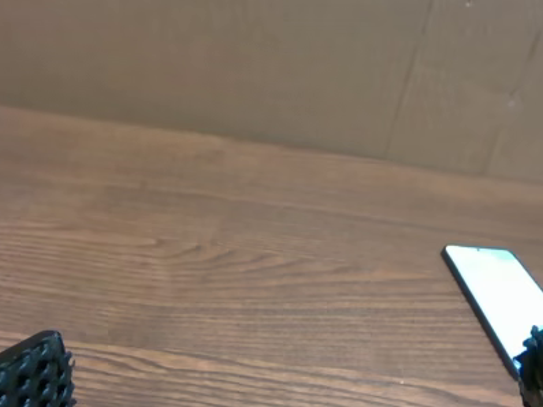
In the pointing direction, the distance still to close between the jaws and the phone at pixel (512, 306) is 22.8 cm.
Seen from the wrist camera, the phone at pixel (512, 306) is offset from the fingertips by 19.4 cm to the right.
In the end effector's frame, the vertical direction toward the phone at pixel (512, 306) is down.
